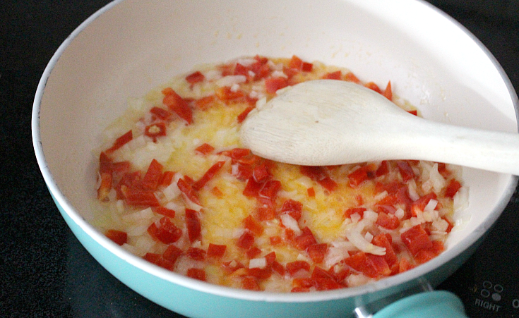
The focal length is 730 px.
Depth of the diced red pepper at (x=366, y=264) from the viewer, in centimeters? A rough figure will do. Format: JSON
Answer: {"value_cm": 30}
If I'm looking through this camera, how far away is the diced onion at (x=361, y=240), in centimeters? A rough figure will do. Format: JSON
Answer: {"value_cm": 31}
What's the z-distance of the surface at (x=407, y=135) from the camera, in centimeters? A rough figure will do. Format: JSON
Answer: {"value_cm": 31}
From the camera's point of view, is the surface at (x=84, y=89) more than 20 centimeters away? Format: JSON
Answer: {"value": true}
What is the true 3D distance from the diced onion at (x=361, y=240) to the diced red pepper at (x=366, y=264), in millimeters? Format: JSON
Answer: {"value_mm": 12}
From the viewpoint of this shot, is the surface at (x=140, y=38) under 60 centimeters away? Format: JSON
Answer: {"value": true}
